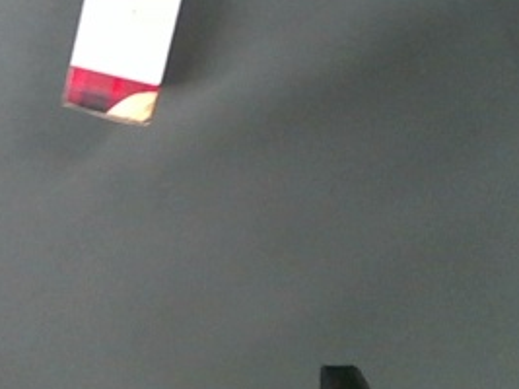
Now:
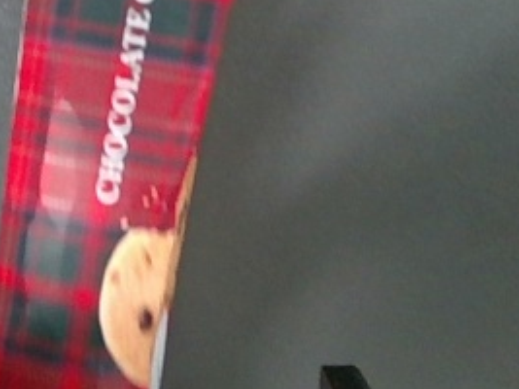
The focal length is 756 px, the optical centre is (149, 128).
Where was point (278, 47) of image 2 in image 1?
out of view
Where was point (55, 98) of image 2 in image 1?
out of view
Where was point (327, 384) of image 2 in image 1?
on the gripper
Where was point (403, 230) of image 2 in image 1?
out of view
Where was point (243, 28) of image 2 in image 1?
out of view
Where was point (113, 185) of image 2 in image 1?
out of view
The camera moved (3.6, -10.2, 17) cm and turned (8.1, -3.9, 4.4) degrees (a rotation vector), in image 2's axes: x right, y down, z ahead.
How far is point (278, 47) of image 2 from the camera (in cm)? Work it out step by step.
Match in image 1: out of view, so can't triangulate
Depth ≈ 22.8 cm
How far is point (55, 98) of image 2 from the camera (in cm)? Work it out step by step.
Match in image 1: out of view, so can't triangulate
Depth ≈ 13.8 cm
